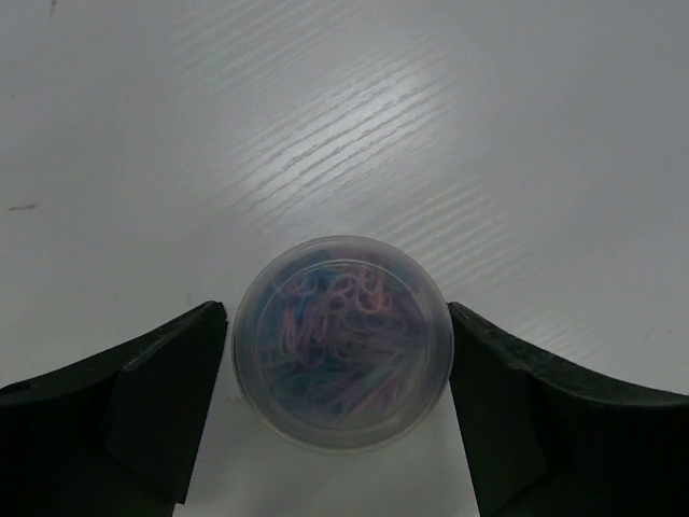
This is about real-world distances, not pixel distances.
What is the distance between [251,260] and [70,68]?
0.097 m

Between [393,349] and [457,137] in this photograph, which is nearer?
[393,349]

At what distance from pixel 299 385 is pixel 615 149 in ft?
0.508

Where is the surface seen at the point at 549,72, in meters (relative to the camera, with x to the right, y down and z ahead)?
(0.081, -0.076, 0.166)

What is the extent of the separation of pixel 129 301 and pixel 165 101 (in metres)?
0.076

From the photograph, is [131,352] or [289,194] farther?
[289,194]

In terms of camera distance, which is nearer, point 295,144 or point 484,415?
point 484,415

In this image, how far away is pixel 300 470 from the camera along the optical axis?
16.1 cm

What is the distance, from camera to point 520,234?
166 mm

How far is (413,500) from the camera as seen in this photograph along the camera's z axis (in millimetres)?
164

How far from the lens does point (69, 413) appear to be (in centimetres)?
6.9

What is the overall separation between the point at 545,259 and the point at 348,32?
4.61 inches

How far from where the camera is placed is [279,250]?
0.523 ft

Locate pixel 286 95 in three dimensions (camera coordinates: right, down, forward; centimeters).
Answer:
(-2.3, -6.4, 15.9)

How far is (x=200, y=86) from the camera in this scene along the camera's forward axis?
15.7cm

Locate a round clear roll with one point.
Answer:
(340, 343)

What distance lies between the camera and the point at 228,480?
0.522 feet

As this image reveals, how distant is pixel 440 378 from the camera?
11.4 cm
